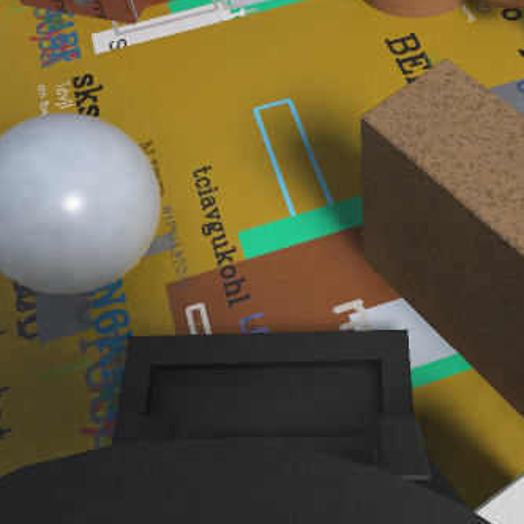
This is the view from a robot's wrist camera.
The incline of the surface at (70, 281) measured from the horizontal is 87 deg.
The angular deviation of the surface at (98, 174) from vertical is 52 deg.
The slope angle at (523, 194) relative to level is 0 deg.
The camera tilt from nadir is 31 deg.
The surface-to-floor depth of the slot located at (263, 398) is 0.6 cm.
